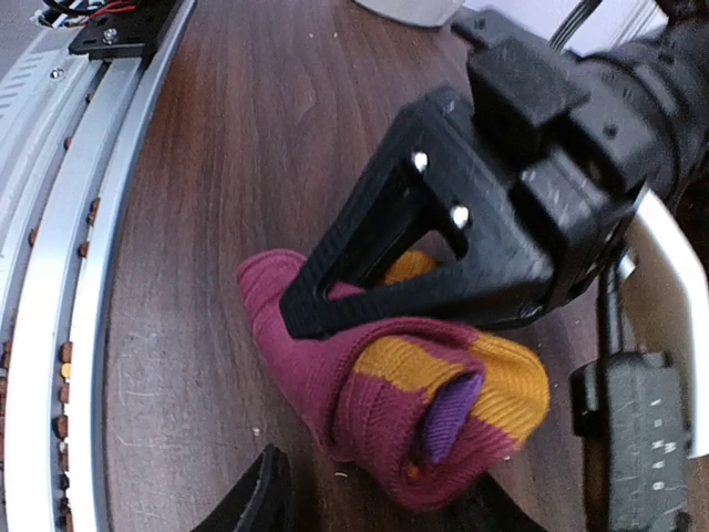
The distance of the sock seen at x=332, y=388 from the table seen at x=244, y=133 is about 5.9 inches.
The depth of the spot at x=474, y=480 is 2.7 inches.
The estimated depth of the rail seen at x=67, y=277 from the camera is 4.8 inches.
